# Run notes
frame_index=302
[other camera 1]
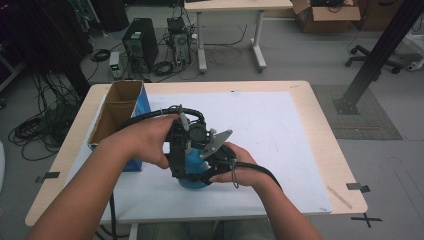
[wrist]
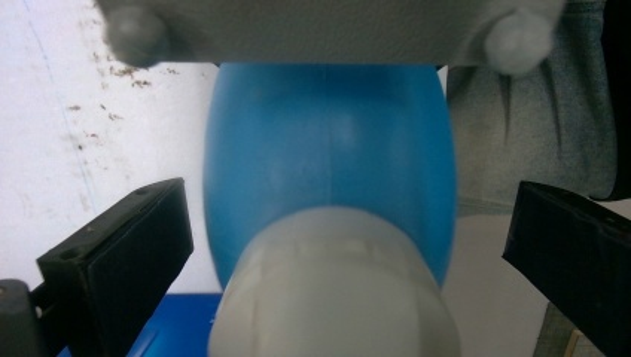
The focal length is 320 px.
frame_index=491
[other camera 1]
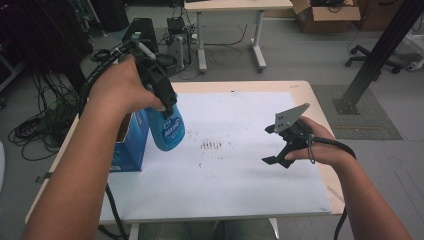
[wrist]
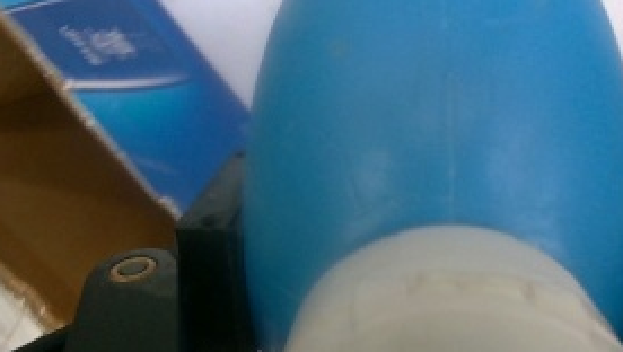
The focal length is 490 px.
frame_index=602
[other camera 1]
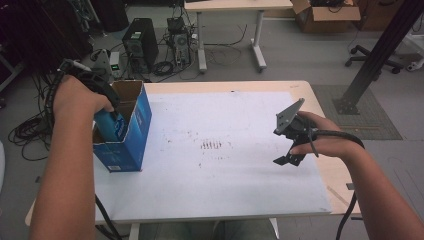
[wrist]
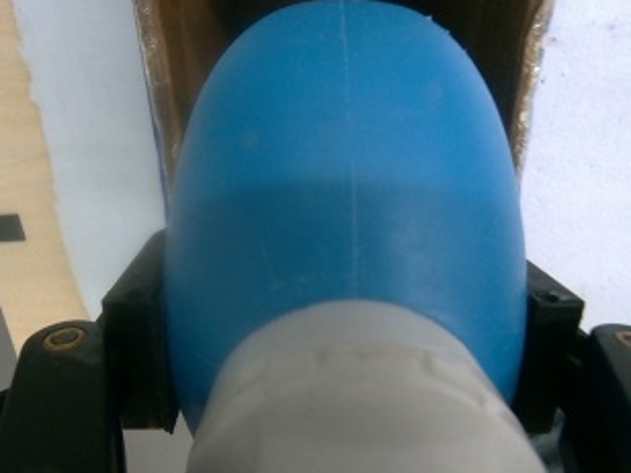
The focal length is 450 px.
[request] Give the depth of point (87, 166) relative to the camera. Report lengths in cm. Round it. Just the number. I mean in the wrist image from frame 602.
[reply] 29
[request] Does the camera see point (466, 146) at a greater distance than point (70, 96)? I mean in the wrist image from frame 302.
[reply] yes
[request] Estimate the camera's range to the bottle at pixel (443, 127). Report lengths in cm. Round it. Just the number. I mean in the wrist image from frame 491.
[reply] 7
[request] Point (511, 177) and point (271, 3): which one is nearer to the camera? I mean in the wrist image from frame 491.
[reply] point (511, 177)
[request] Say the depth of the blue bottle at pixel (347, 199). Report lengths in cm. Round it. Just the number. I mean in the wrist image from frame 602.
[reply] 7
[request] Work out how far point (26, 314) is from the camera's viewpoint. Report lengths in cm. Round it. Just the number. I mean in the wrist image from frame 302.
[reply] 5
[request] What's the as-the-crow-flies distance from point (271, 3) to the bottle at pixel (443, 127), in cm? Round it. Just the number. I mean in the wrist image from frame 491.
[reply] 30
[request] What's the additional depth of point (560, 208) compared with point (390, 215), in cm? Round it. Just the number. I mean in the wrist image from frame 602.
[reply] 23
